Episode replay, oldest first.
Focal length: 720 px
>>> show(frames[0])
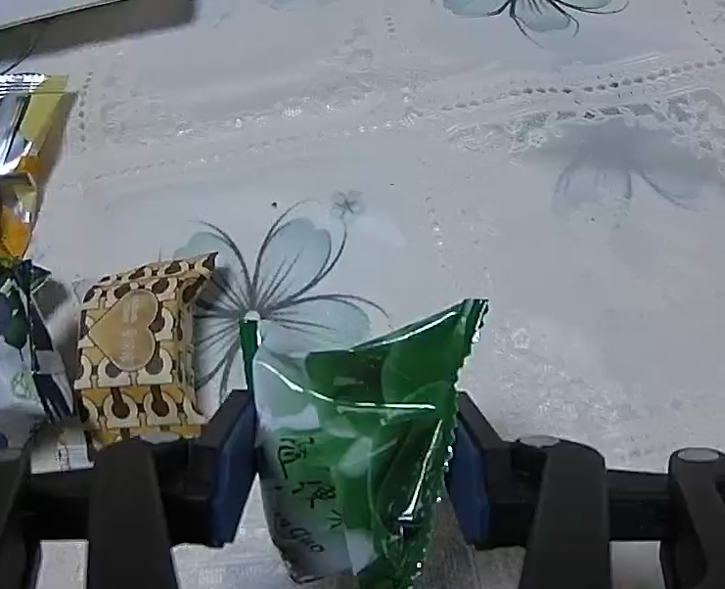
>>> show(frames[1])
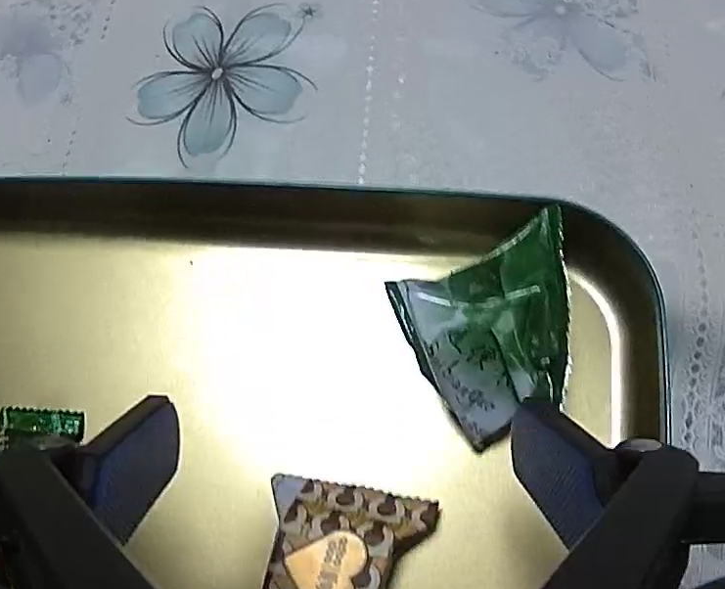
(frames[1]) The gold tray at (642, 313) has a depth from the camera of 22.1 centimetres.
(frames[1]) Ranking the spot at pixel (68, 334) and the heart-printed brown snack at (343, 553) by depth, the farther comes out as the spot at pixel (68, 334).
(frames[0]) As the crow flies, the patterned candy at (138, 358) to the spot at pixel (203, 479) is 11.7 centimetres.
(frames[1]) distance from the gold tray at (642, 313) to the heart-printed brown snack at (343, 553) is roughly 11.8 centimetres
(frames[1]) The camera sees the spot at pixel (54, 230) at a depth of 26.7 centimetres.
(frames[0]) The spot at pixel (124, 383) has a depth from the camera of 20.8 centimetres.
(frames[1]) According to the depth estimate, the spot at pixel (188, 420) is 24.2 centimetres from the camera.
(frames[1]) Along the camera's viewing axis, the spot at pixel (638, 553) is 6.9 centimetres out.
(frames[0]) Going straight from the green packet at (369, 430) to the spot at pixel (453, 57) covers 18.3 centimetres.
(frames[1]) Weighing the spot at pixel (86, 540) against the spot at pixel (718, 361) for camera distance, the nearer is the spot at pixel (86, 540).
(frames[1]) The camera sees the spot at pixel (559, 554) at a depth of 21.7 centimetres.
